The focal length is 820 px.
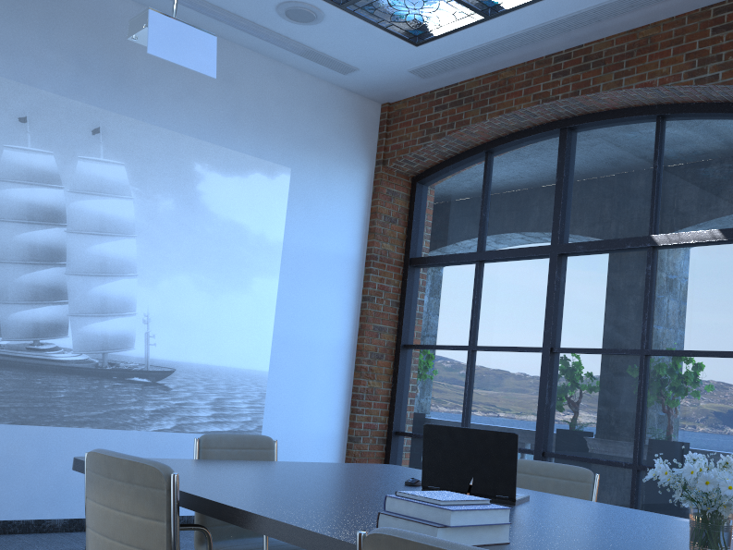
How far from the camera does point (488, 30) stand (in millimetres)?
6269

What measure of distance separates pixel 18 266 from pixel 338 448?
126 inches

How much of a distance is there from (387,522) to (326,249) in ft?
18.0

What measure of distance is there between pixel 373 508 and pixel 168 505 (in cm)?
66

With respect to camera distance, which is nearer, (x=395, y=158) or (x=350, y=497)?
(x=350, y=497)

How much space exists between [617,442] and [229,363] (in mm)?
3173

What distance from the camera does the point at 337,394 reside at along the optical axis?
754 centimetres

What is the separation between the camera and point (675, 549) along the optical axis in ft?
7.73

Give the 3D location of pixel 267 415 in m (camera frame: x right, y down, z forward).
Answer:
(-0.85, 1.21, 7.05)

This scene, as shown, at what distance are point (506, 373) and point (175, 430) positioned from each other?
108 inches

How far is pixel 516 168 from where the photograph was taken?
23.7 ft

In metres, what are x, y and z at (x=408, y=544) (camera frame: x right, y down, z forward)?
(0.08, 0.51, 1.52)

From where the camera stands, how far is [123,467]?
2.53m

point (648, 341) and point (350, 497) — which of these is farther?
point (648, 341)

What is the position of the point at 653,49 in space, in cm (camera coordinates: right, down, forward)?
(202, -159, 580)

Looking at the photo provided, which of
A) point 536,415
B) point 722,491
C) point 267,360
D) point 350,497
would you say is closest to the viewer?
point 722,491

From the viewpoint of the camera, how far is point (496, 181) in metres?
7.36

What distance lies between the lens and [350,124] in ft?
25.6

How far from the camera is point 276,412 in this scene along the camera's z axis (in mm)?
7108

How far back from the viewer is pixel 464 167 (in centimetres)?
771

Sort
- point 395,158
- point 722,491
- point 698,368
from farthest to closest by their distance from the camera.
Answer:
point 395,158 → point 698,368 → point 722,491

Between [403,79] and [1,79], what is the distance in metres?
3.26
